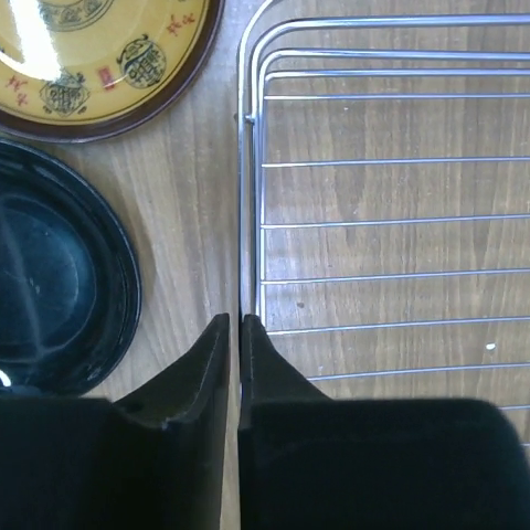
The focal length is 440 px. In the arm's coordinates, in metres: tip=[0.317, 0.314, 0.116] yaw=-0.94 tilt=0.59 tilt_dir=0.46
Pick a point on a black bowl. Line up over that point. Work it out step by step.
Black bowl: at (19, 276)
Where the gripper would land: (222, 251)
Gap right in the image ~ -0.111 m
Gap up in the image ~ -0.008 m
Image right, in the arm's axes = (cos(yaw), sin(yaw)) = (cos(-0.94), sin(-0.94)) = (0.590, -0.808)
Image up, in the arm's axes = (-sin(yaw), cos(yaw)) = (0.808, 0.590)
Move = gap right * image right + gap up * image up = -0.111 * (0.590, -0.808) + (-0.008) * (0.808, 0.590) = (-0.072, 0.085) m
New position = tip + move = (0.317, 0.314) + (-0.072, 0.085) = (0.245, 0.399) m
Distance to move = sqrt((-0.072)**2 + 0.085**2) = 0.111 m
Already lined up (within 0.02 m)? 0.111 >= 0.02, so no
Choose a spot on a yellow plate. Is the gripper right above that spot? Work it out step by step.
Yellow plate: at (67, 71)
Where the gripper would land: (222, 251)
Gap right in the image ~ -0.072 m
Gap up in the image ~ 0.093 m
Image right, in the arm's axes = (cos(yaw), sin(yaw)) = (cos(-0.94), sin(-0.94)) = (0.590, -0.808)
Image up, in the arm's axes = (-sin(yaw), cos(yaw)) = (0.808, 0.590)
Move = gap right * image right + gap up * image up = -0.072 * (0.590, -0.808) + 0.093 * (0.808, 0.590) = (0.033, 0.113) m
New position = tip + move = (0.317, 0.314) + (0.033, 0.113) = (0.350, 0.427) m
Distance to move = sqrt(0.033**2 + 0.113**2) = 0.118 m
Lined up (within 0.02 m)? 0.118 >= 0.02, so no
